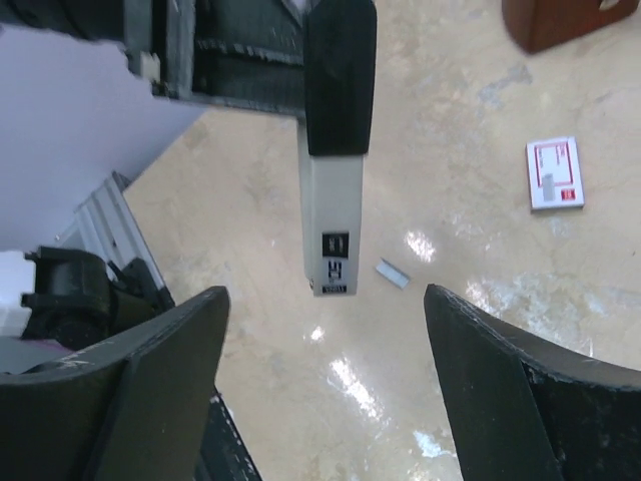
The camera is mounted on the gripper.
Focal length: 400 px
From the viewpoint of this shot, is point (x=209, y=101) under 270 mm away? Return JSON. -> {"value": true}
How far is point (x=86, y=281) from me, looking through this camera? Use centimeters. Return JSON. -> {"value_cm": 37.5}
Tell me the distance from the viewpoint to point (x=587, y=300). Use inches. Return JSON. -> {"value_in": 11.9}
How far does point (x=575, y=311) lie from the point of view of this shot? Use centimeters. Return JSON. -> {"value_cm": 30.3}
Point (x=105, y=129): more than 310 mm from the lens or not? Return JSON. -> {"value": true}
